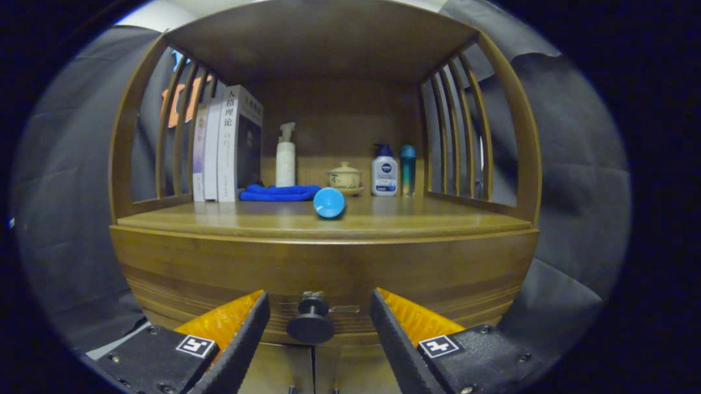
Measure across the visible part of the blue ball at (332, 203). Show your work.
Real size ≈ 3.4 cm
Edge pixels: (313, 203), (345, 203)
Size in the image = 345 - 313 = 32 px
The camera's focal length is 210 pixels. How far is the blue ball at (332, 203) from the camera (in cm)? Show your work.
Distance = focal length × real size / size in the image = 210 × 3.4 / 32 = 22.3 cm
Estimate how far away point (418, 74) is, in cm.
37.5
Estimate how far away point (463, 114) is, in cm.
28.5
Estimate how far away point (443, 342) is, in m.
0.062
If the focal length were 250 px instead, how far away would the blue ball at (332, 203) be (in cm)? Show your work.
Distance = focal length × real size / size in the image = 250 × 3.4 / 32 = 26.6 cm
